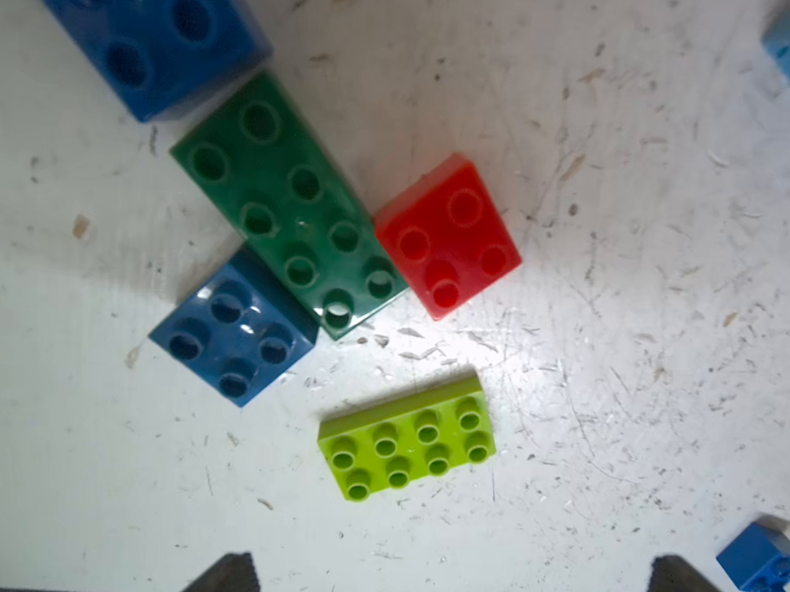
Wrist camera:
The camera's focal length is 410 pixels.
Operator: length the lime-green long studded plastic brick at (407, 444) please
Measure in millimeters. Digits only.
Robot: 60
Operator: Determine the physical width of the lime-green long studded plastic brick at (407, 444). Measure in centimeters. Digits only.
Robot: 3.3
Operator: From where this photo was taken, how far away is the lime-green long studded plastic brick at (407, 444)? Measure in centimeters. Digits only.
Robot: 15.7
